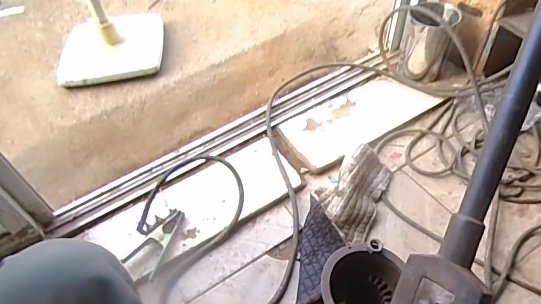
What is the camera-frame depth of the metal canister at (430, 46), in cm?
111.5
